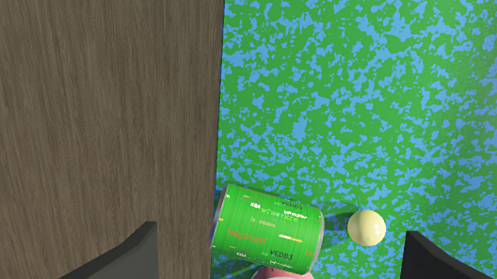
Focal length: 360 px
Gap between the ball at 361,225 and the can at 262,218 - 3.4 centimetres
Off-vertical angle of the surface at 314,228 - 34 deg
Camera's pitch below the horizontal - 68 deg
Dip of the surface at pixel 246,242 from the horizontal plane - 6 deg
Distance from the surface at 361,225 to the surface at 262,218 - 11.0 centimetres
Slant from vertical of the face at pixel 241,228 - 64 deg
